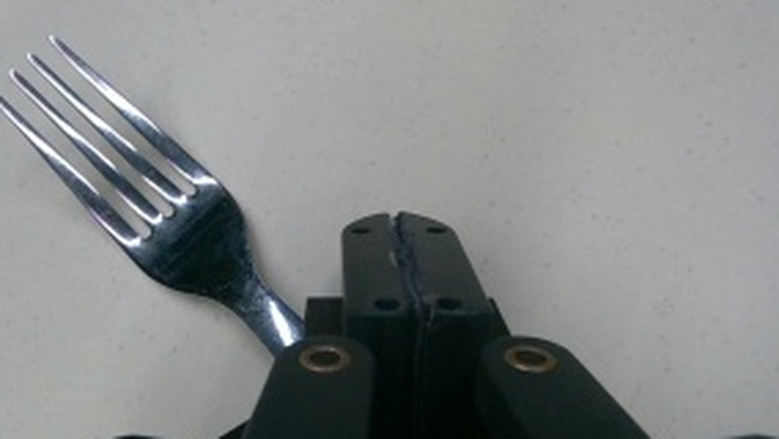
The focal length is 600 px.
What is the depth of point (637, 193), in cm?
10.9
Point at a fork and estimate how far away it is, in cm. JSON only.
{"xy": [190, 242], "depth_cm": 12.4}
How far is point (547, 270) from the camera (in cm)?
10.8
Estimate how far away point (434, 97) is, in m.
0.124
